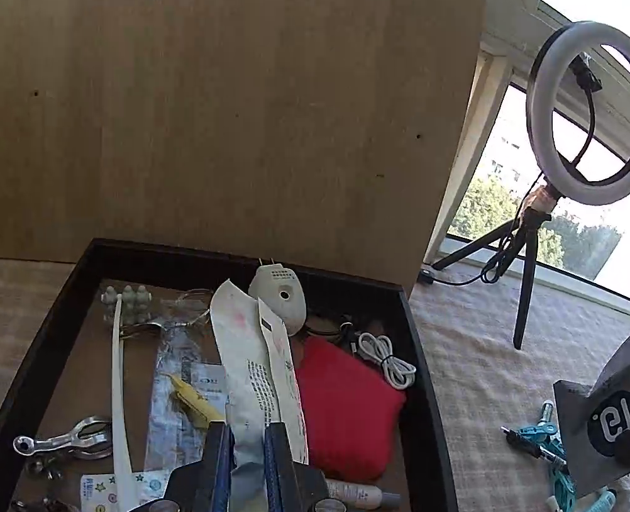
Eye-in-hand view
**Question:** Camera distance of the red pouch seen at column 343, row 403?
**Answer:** 291 mm

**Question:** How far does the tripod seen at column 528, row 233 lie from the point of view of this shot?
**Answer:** 487 mm

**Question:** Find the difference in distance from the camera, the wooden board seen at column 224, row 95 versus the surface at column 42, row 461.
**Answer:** 155 mm

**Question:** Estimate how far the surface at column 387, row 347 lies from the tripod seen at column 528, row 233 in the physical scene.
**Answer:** 285 mm

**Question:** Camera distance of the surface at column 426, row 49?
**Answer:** 365 mm

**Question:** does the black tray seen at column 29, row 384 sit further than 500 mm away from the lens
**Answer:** no

